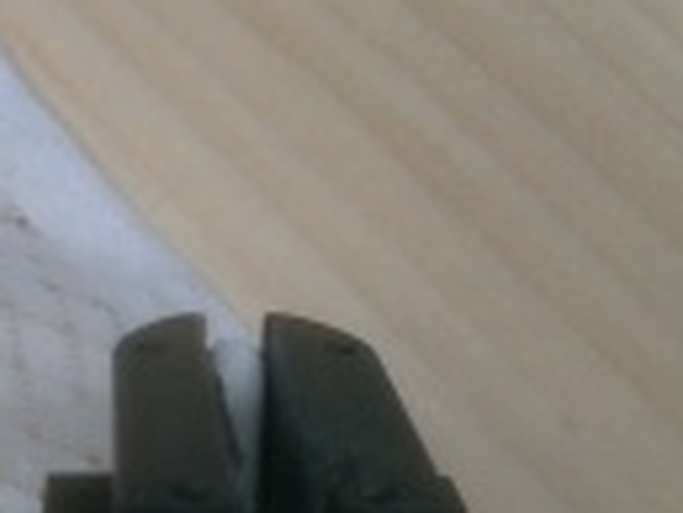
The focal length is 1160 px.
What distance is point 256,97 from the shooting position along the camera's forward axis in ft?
0.511

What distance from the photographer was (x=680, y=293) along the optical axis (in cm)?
15.2

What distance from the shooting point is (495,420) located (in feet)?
0.464

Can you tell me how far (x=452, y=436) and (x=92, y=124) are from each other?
6.0cm

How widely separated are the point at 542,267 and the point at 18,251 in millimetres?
65

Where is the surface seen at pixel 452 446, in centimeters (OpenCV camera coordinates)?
(1.3, 2.3, 13.9)

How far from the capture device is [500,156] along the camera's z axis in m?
0.157

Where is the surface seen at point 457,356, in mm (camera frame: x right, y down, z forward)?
(14, 12, 144)

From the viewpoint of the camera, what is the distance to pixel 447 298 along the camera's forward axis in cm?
14.8

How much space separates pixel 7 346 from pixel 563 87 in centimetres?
8.1

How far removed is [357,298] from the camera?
0.478ft

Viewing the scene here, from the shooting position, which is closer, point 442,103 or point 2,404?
point 2,404

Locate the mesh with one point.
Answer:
[219,362]

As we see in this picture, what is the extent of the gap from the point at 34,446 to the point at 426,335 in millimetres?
50

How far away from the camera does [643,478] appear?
0.141 m

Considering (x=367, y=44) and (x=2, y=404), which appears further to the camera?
(x=367, y=44)

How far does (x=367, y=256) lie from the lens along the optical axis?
0.148 meters
